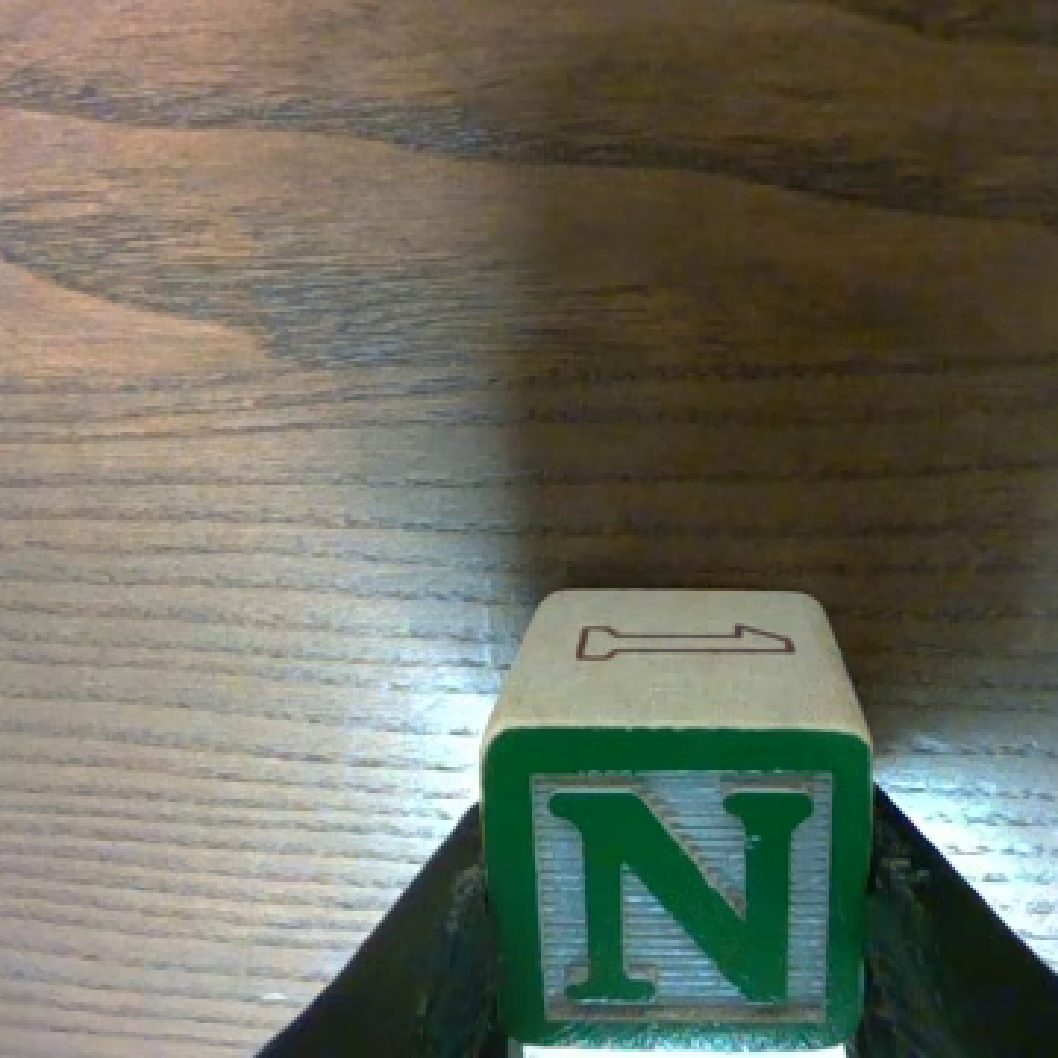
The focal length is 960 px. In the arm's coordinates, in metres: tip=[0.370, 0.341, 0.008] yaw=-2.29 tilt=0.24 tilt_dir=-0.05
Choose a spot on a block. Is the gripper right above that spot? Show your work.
Block: pixel (677, 736)
Going straight down, the gripper lands at: (649, 874)
Gap right in the image ≈ 0.005 m
Gap up in the image ≈ 0.023 m
Image right, in the arm's axes = (cos(yaw), sin(yaw)) = (cos(-2.29), sin(-2.29)) = (-0.659, -0.752)
Image up, in the arm's axes = (-sin(yaw), cos(yaw)) = (0.752, -0.659)
Move = gap right × image right + gap up × image up = 0.005 × (-0.659, -0.752) + 0.023 × (0.752, -0.659) = (0.014, -0.019) m
Target = tip + move = (0.370, 0.341) + (0.014, -0.019) = (0.384, 0.322) m
Distance to move = √(0.014² + (-0.019)²) = 0.024 m
Lined up (within 0.02 m)? 0.024 ≥ 0.02, so no
